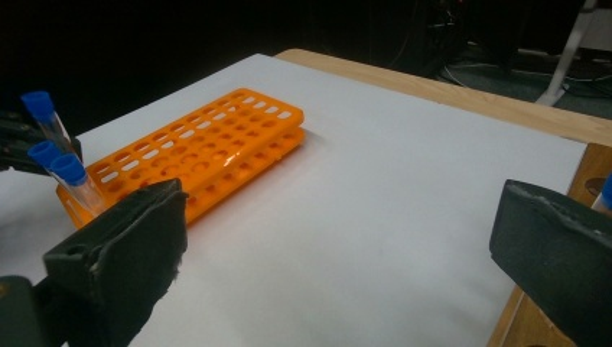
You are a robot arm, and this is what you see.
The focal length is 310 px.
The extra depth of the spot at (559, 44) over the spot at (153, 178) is 141.8 cm.
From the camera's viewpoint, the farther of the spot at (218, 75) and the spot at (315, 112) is the spot at (218, 75).
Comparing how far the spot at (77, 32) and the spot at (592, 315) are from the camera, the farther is the spot at (77, 32).
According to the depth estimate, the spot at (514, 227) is 7.7 cm from the camera.
